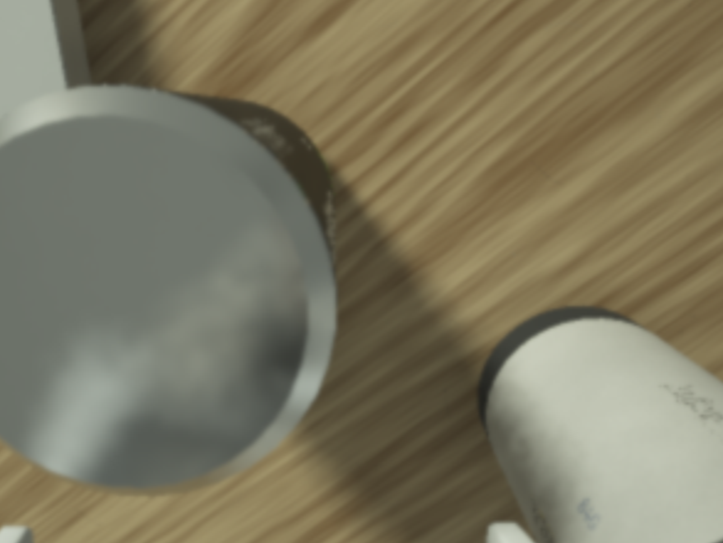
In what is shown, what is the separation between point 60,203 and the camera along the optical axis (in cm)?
9.2

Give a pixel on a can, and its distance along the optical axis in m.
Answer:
(134, 285), 0.095 m

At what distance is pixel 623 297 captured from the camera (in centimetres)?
22.8

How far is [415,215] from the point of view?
219 mm

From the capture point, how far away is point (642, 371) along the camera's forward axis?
172mm

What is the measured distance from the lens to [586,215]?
22.1 centimetres

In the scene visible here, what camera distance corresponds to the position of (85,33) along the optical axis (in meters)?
0.201

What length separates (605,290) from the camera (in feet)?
0.744

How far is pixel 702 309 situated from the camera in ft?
0.754

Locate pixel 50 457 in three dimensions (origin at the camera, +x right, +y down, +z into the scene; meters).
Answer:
(-0.050, 0.030, 0.101)

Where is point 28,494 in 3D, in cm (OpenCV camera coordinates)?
(-12.5, 8.4, 23.6)
